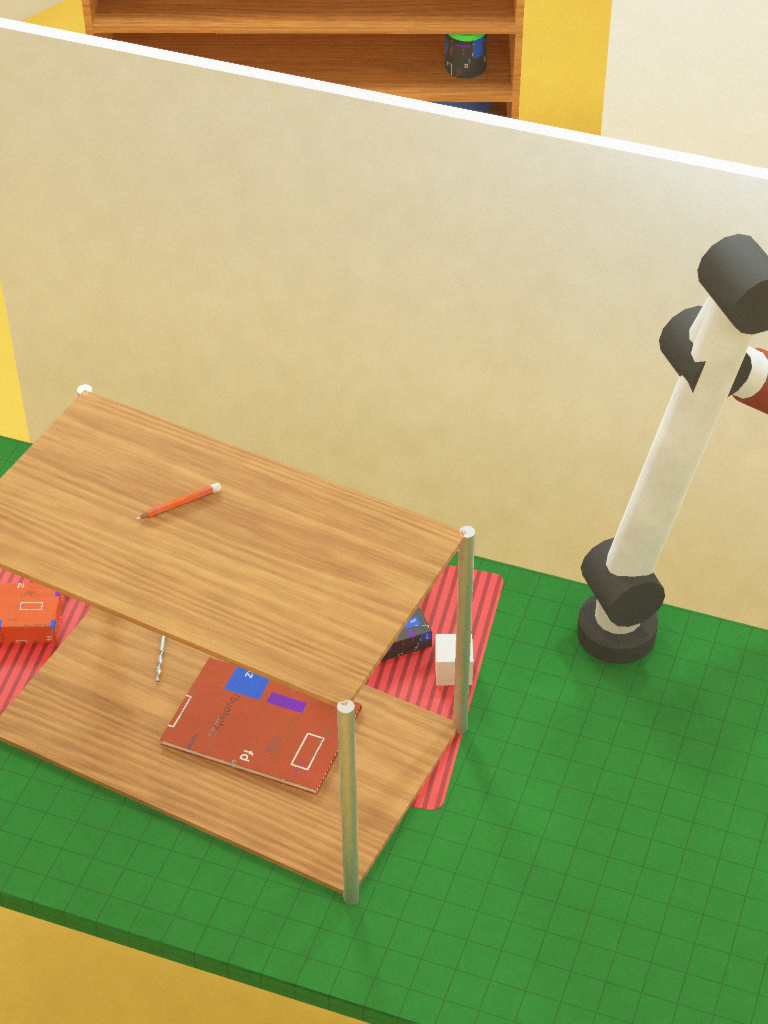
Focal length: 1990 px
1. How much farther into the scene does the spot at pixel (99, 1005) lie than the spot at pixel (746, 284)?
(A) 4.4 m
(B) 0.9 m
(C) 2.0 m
B
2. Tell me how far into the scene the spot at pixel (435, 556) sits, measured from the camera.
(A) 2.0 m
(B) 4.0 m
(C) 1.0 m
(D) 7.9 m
A
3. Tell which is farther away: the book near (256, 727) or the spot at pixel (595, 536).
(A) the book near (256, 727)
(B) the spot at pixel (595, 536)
B
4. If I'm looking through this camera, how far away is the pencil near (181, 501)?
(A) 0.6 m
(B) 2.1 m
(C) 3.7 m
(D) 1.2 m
B
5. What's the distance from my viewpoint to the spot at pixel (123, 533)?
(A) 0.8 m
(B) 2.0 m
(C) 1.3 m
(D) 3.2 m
B
